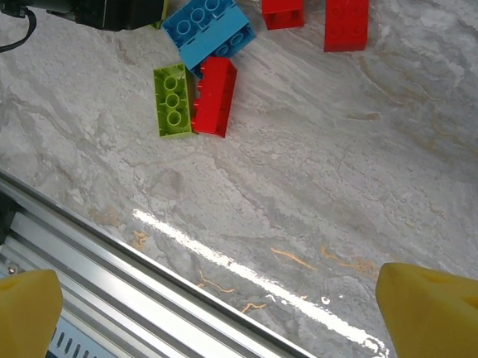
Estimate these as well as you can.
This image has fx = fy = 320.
Query: Work out how far left or right the metal rail at (74, 246) is from the claw. Round it.
Result: 15 cm left
Query: Is the small lime brick at (173, 100) less than 9.8 cm from where the fingers end?
Result: No
Query: In the wrist camera image, what side-to-side and up-down translation aligns the tool tip with the blue block at (206, 23)? Round it.
Result: 1 cm left, then 6 cm up
Query: Robot, is the red brick at (216, 97) under 8 cm from your finger tips?
Result: No
Query: How far into the scene is the blue block at (206, 23), counting from the camera? Round it.
Result: About 28 cm
Query: Would a 8.4 cm advance of the TCP along its approach vector fall short of the metal rail at (74, 246)?
Result: Yes
